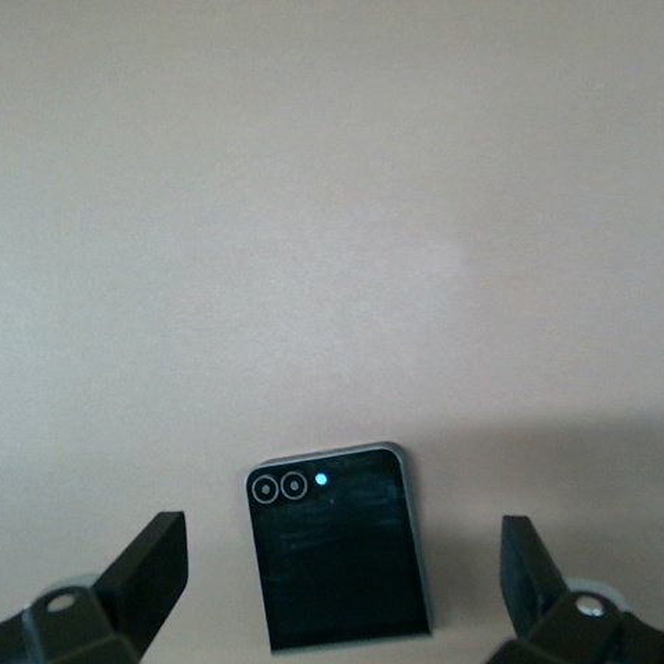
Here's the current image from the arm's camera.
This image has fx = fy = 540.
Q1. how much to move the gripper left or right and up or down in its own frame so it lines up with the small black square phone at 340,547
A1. It's 0.3 in to the left and 1.6 in down in the gripper's frame.

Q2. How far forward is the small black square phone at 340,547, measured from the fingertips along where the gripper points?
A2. Still 2.6 in.

